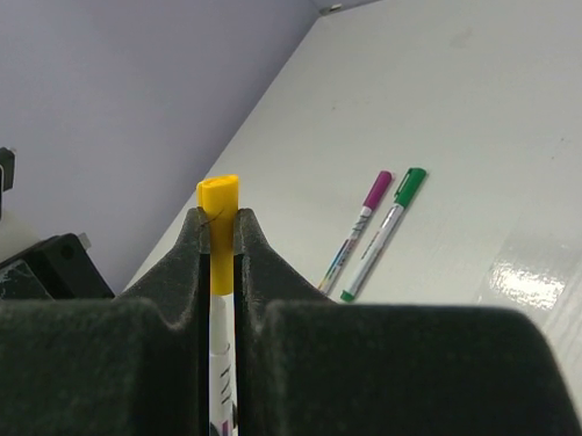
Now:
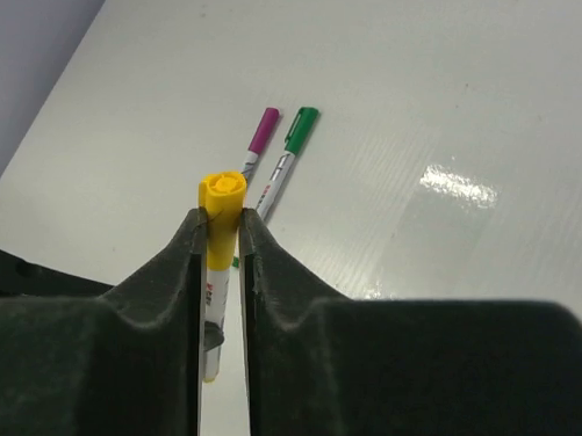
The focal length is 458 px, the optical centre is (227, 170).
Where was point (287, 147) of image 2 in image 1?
[396, 201]
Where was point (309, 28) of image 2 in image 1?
[421, 109]
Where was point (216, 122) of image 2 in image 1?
[337, 187]
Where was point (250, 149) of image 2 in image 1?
[364, 204]
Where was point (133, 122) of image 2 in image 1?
[268, 193]
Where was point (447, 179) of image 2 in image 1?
[543, 218]
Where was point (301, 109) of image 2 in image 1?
[409, 170]
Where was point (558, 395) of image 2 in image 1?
on the gripper
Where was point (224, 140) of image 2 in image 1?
[343, 201]
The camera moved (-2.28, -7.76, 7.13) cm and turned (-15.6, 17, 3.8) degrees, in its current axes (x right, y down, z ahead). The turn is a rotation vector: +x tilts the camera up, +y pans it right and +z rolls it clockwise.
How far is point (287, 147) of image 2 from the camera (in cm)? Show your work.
In image 1: (396, 201)
Lens distortion: small
With the camera's turn undone = (396, 201) rotated by (15.6, -17, -3.8) degrees = (252, 70)
Shift in y = 70 - 147 = -77 px
Pixels from centre = 70 - 170 = -100 px
Depth = (focal length · move down - pixels from centre · move ahead) / shift = (458 · (-7.76) - (-100) · 7.13) / (-77) = (-3554.08 - (-713)) / (-77) = -2841.08 / (-77) = 36.9 cm
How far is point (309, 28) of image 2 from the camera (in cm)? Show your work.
In image 1: (421, 109)
Lens distortion: small
With the camera's turn undone = (421, 109) rotated by (15.6, -17, -3.8) degrees = (274, -25)
Shift in y = -25 - 28 = -53 px
Pixels from centre = -25 - 170 = -195 px
Depth = (focal length · move down - pixels from centre · move ahead) / shift = (458 · (-7.76) - (-195) · 7.13) / (-53) = (-3554.08 - (-1390.35)) / (-53) = -2163.73 / (-53) = 40.8 cm
